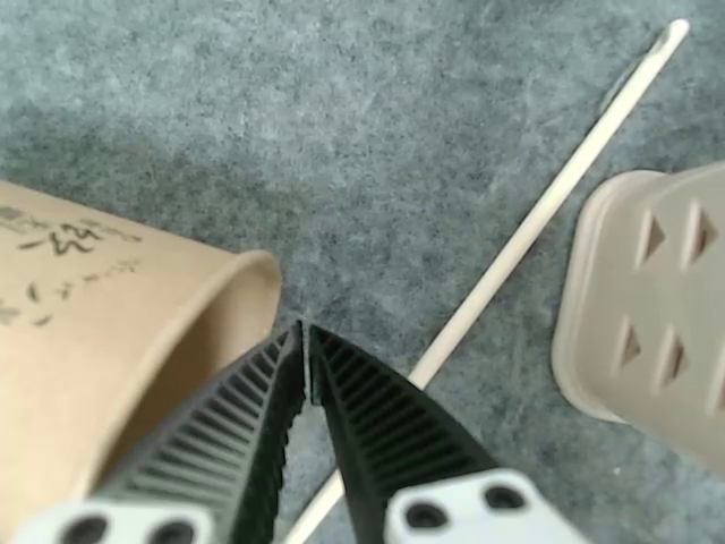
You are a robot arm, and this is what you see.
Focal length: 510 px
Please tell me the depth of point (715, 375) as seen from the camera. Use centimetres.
Its depth is about 10.3 cm.
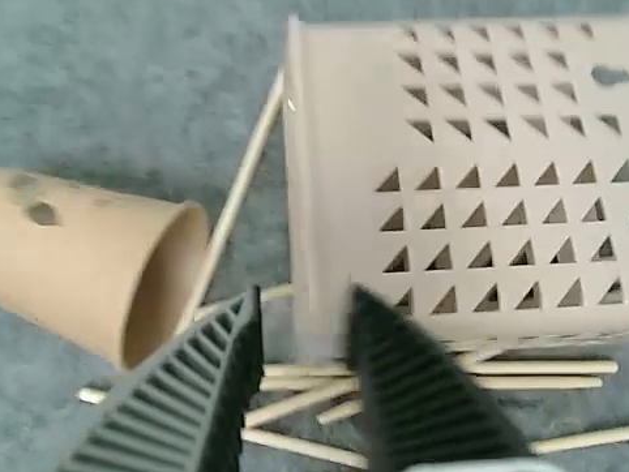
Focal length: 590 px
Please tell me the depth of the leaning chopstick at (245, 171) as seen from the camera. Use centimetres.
Its depth is about 29.0 cm.
